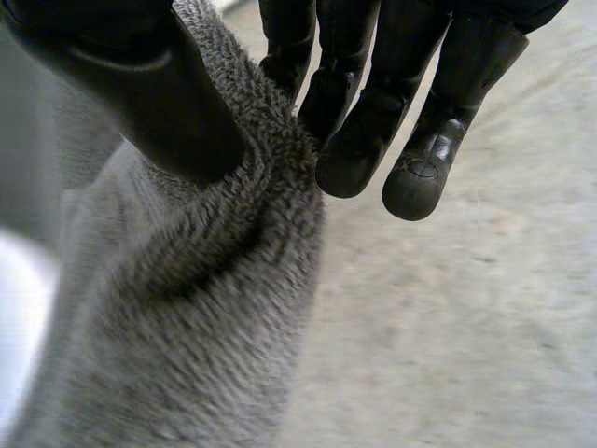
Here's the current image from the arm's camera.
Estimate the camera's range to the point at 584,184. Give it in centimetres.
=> 52.3
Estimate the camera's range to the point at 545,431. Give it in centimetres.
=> 43.7
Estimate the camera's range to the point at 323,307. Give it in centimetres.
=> 56.0
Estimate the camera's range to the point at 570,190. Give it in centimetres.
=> 52.6
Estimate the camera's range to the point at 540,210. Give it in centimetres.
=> 52.9
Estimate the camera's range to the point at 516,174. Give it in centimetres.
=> 56.0
